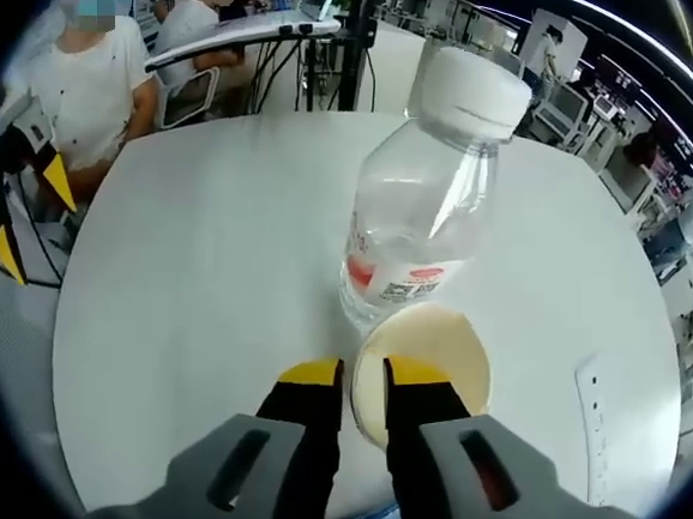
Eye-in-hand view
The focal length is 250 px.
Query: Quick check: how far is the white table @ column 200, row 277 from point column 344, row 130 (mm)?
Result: Around 263 millimeters.
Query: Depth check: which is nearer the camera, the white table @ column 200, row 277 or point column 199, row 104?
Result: The white table @ column 200, row 277.
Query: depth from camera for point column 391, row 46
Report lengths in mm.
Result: Around 1163 millimeters.
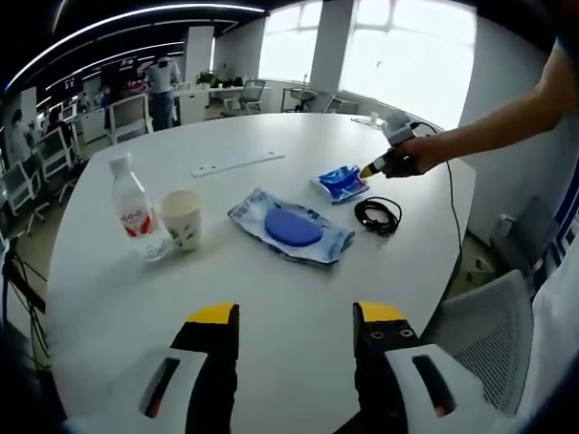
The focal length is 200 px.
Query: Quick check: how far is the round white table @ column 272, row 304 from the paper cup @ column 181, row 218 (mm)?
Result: Around 169 millimeters.
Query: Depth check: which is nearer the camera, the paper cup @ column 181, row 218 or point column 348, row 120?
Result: The paper cup @ column 181, row 218.
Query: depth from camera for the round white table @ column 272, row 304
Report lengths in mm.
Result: Around 249 millimeters.
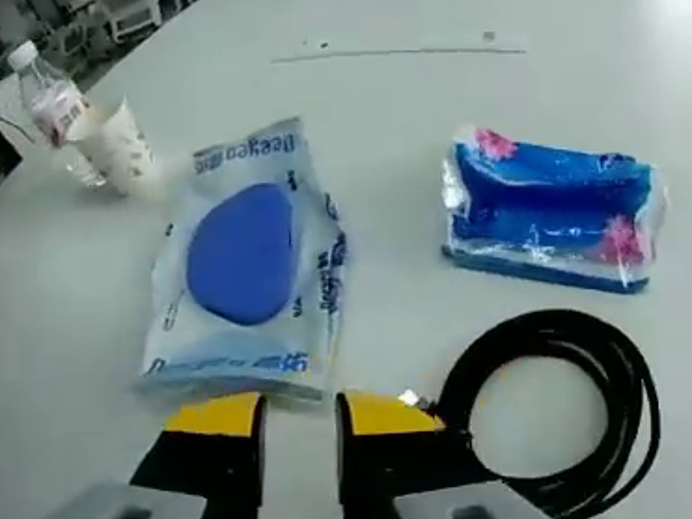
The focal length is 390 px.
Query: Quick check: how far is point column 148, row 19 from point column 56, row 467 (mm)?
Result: Around 3193 millimeters.
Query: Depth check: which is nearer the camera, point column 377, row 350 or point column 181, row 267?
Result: Point column 377, row 350.
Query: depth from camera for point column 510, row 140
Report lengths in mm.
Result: Around 264 millimeters.
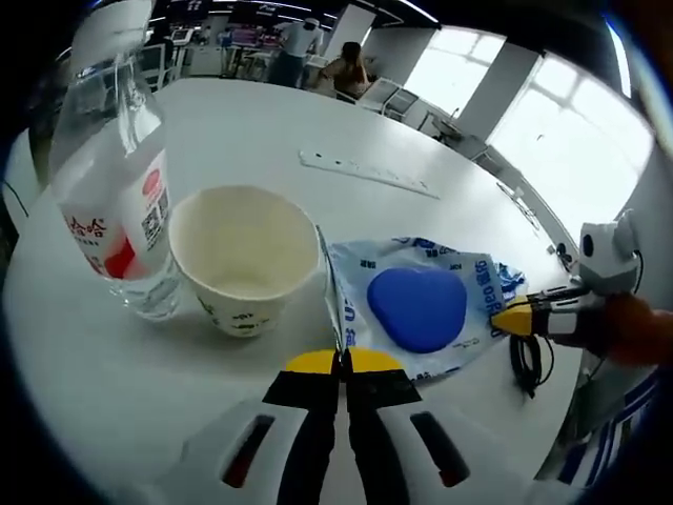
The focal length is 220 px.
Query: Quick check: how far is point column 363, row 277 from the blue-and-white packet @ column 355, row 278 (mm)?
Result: Around 6 millimeters.
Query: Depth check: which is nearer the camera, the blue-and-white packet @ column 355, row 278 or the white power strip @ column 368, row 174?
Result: The blue-and-white packet.
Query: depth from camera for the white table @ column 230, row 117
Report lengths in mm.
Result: Around 329 millimeters.
